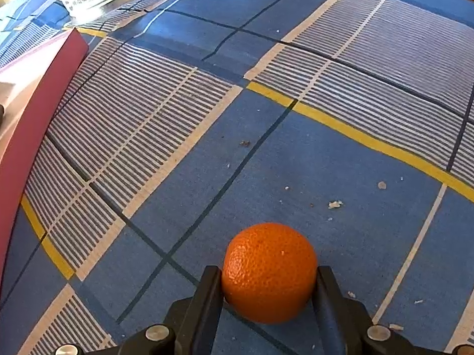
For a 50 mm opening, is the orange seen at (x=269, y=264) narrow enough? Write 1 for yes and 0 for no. 1
